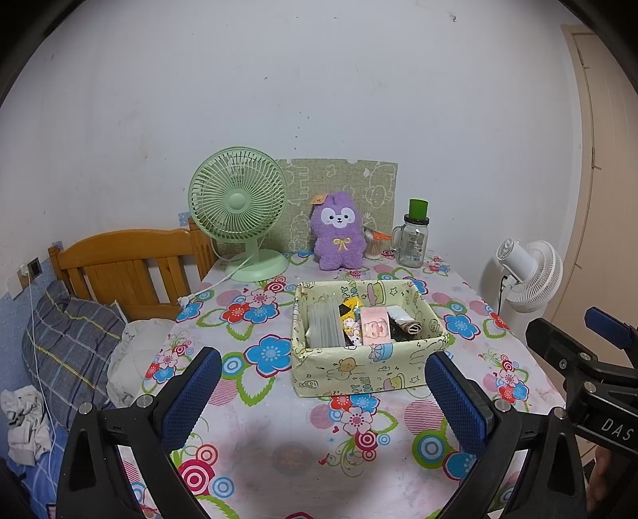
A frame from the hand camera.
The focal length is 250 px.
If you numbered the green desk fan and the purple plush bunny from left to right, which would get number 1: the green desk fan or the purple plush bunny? the green desk fan
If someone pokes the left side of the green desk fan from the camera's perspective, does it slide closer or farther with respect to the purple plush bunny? closer
